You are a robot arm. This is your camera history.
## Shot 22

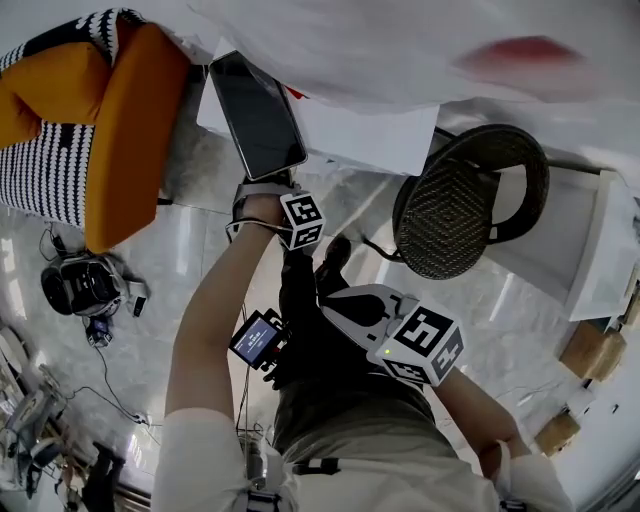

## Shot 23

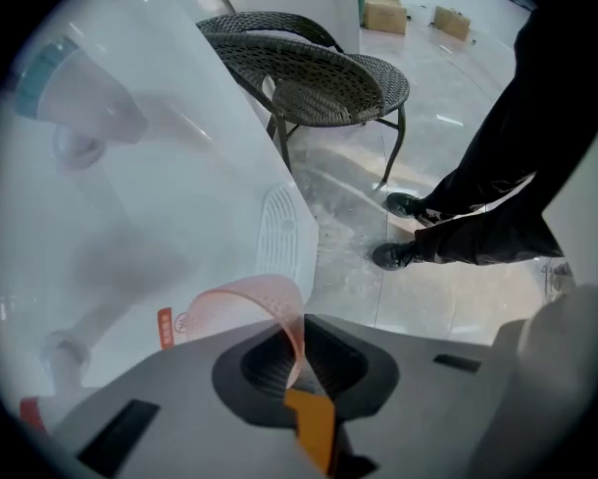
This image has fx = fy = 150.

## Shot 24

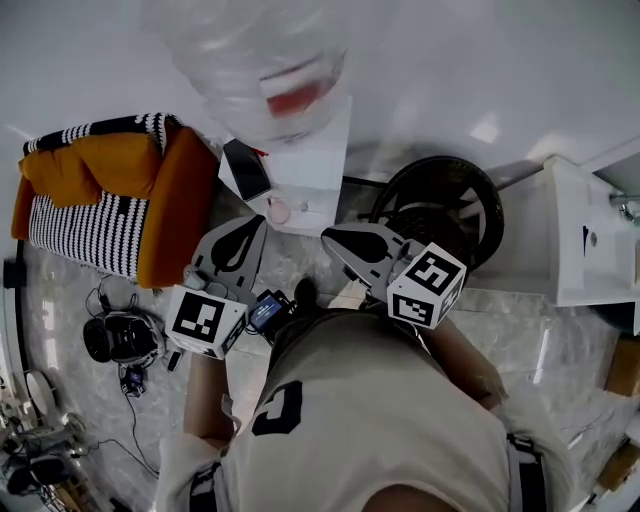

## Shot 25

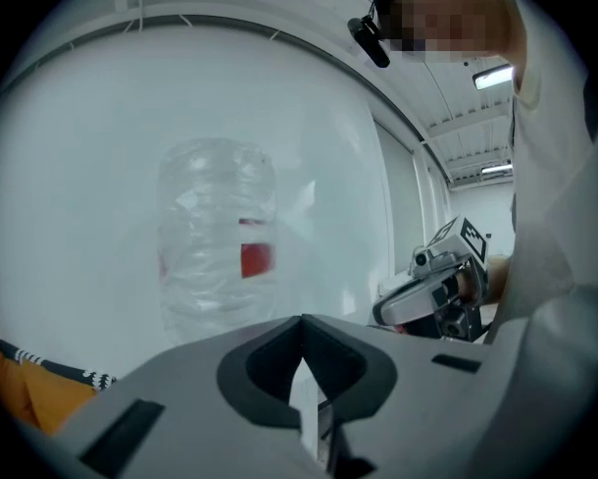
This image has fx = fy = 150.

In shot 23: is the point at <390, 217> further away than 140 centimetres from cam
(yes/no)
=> No
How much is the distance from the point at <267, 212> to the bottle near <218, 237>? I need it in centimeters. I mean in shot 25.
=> 11.6
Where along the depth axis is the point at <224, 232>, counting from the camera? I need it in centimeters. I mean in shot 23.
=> 13.9
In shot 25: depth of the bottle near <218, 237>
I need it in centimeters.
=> 21.6
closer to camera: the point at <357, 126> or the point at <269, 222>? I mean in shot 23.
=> point at <269, 222>
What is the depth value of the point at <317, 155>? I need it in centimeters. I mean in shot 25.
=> 69.4
